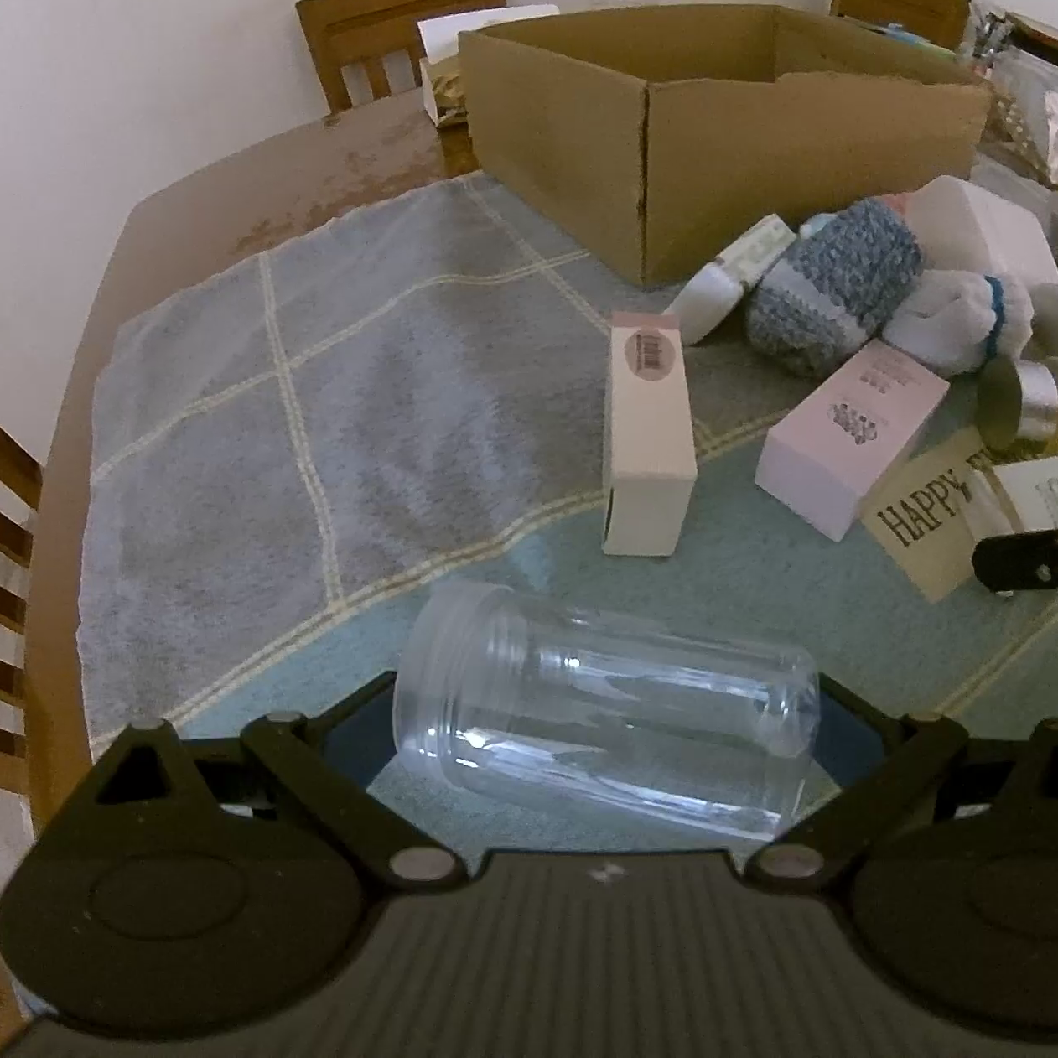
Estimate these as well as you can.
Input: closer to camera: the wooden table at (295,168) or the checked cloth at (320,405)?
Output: The checked cloth is in front.
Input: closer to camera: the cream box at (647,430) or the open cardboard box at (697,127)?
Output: The cream box is in front.
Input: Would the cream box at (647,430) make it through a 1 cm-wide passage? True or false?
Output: false
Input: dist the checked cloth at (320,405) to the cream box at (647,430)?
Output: Roughly 6 in in a straight line.
